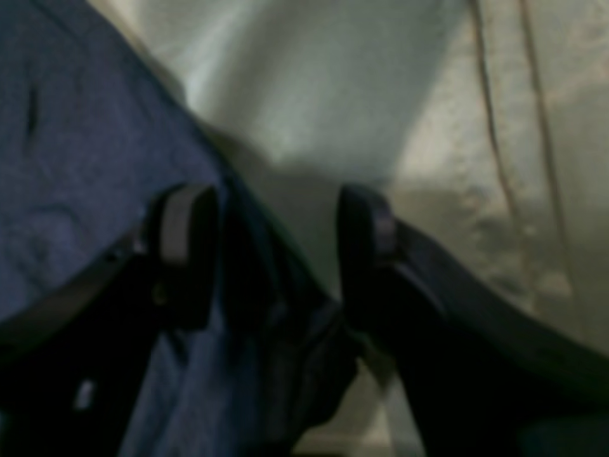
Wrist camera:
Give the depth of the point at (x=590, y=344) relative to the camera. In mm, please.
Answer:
106 millimeters
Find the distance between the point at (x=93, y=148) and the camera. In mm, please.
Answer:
139 millimeters
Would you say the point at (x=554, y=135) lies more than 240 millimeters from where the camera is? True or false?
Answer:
false
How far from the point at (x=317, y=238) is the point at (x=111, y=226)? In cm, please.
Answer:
8.1 centimeters
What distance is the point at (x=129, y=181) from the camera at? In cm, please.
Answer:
13.3 centimeters
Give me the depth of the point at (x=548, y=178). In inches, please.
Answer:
4.4 inches
